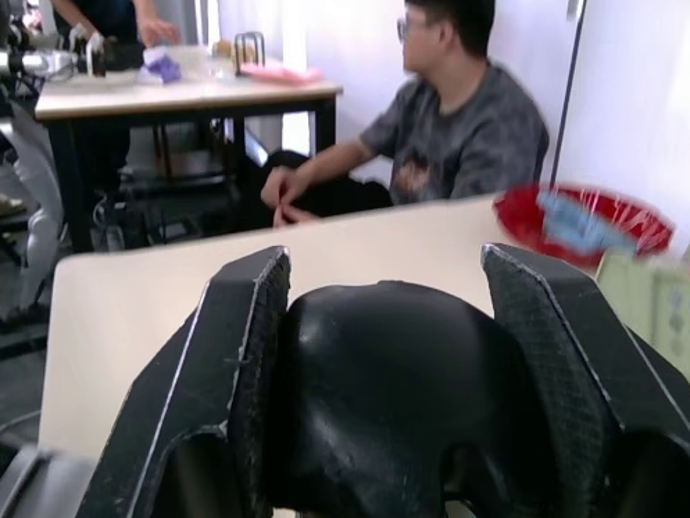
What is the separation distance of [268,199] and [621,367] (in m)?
1.17

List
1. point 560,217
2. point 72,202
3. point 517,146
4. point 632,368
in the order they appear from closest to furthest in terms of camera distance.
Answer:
1. point 632,368
2. point 560,217
3. point 517,146
4. point 72,202

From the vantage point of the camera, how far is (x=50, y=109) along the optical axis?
1235 mm

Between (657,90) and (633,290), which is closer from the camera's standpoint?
(633,290)

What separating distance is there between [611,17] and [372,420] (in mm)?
974

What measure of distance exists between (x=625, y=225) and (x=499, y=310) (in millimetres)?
770

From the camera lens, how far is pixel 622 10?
82.9cm

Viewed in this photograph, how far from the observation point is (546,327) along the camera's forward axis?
0.07m

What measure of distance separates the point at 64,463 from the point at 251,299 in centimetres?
29.2

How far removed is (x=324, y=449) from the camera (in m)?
0.07

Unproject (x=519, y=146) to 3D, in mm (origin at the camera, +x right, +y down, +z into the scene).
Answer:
(338, -218, 1049)

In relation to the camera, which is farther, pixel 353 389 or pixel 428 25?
pixel 428 25

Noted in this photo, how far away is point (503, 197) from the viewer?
811 mm

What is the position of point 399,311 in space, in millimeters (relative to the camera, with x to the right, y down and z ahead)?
(8, 8, 82)

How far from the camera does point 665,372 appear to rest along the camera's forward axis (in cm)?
6.3

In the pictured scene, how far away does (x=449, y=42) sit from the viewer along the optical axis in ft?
3.79

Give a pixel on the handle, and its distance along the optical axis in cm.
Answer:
[394, 406], 6.8 cm

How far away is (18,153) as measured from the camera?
155.8 centimetres
